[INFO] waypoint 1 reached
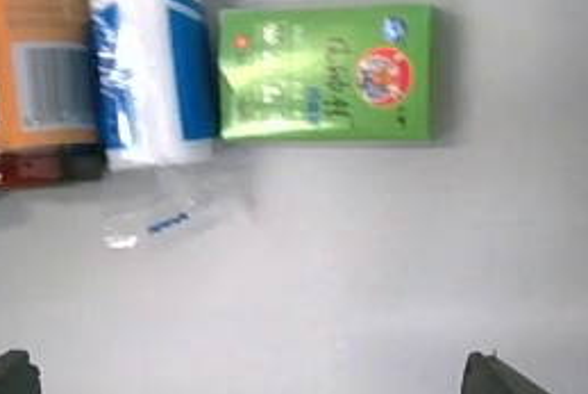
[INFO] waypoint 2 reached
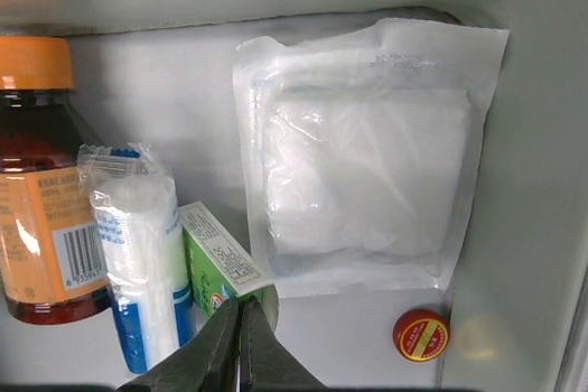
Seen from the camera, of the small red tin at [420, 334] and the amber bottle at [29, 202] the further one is the small red tin.
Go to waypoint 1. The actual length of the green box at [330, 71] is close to 5.7cm.
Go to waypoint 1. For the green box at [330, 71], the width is 3.4cm.
